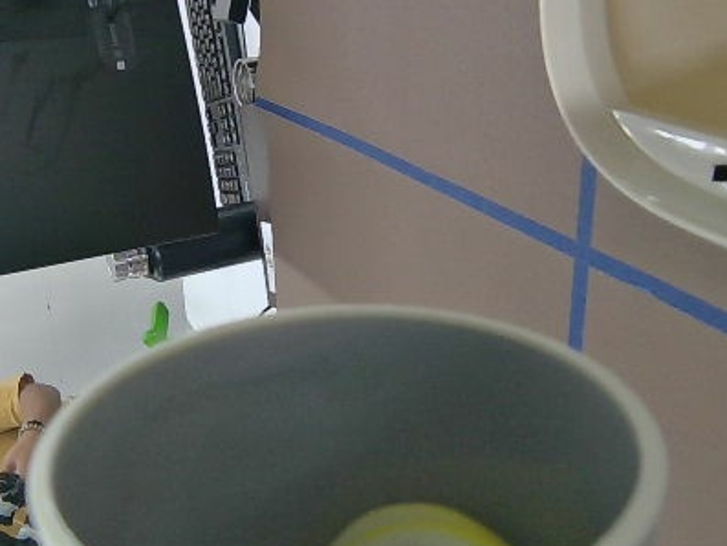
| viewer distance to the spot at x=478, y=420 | 5.8 inches. |
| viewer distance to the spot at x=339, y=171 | 25.7 inches. |
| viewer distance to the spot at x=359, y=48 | 23.1 inches. |
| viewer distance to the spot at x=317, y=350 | 5.6 inches. |
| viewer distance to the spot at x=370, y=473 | 6.0 inches. |
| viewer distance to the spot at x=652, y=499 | 5.4 inches. |
